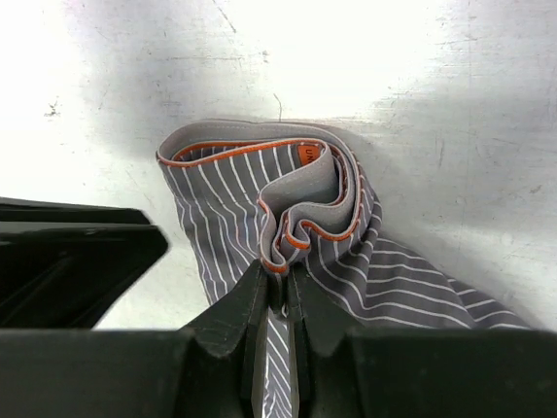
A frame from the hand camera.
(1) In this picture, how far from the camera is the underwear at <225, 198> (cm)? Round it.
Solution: 18 centimeters
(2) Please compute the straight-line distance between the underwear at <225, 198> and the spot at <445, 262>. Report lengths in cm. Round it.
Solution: 10 centimeters
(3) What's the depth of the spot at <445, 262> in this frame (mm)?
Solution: 167 millimeters
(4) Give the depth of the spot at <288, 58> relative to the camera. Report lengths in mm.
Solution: 152 millimeters
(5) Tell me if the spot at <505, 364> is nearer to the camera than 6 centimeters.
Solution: Yes
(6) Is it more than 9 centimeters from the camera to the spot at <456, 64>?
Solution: Yes
